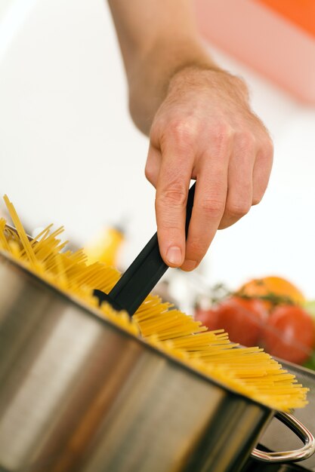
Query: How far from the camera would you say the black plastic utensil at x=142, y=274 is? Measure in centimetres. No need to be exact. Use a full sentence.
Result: The black plastic utensil at x=142, y=274 is at a depth of 81 centimetres.
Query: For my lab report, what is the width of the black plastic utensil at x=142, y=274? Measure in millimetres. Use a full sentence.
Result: Width-wise, the black plastic utensil at x=142, y=274 comes in at 27 millimetres.
